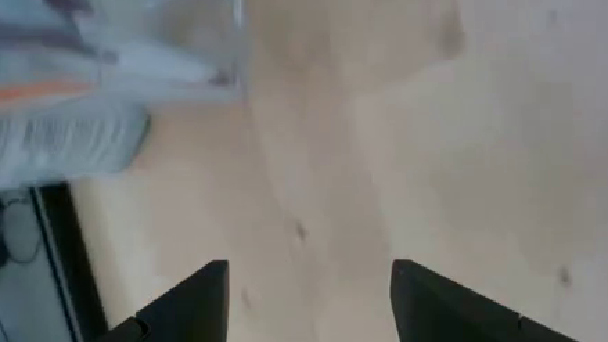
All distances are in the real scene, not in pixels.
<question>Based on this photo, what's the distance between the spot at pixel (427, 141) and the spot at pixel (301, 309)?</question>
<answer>9.6 centimetres.</answer>
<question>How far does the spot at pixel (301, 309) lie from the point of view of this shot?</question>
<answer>20.8 centimetres.</answer>
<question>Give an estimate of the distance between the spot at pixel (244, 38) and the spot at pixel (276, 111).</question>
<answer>3.7 centimetres.</answer>
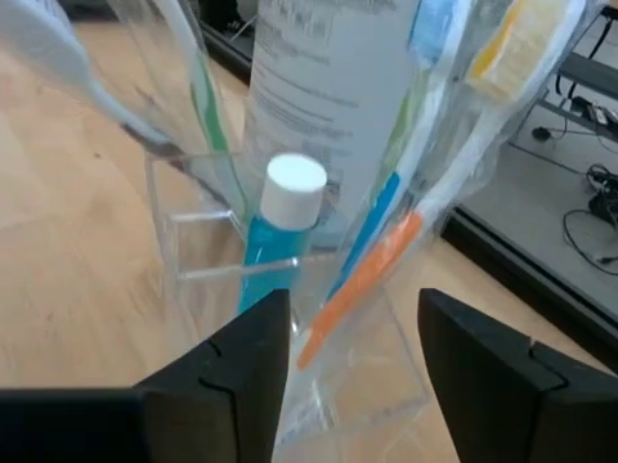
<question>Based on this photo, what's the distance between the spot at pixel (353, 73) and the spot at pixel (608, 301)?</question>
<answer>178.0 centimetres.</answer>
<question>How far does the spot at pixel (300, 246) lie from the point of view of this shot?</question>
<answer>16.5 centimetres.</answer>
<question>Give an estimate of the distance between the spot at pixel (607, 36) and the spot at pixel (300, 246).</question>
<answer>321.6 centimetres.</answer>
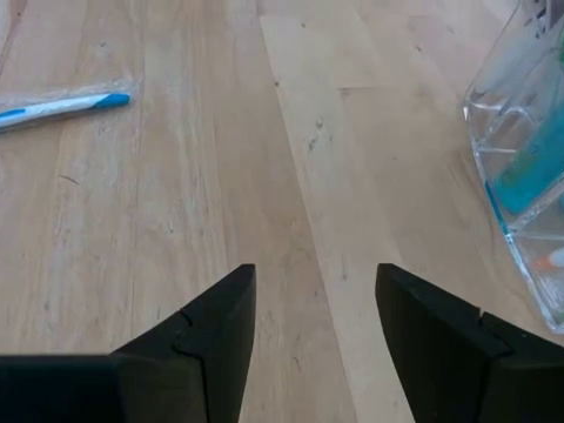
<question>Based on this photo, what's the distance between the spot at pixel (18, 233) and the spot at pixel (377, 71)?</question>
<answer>26.8 centimetres.</answer>
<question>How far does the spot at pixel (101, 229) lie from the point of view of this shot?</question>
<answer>19.6 centimetres.</answer>
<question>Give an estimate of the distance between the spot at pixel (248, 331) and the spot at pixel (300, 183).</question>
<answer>14.6 centimetres.</answer>
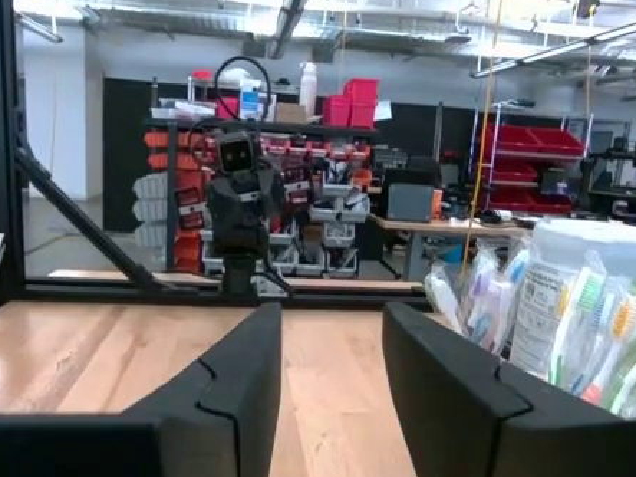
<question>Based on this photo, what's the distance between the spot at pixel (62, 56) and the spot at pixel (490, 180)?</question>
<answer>418.9 centimetres.</answer>
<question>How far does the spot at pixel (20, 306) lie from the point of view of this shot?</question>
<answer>66.9 centimetres.</answer>
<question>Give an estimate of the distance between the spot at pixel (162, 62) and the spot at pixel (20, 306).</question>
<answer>462.4 centimetres.</answer>
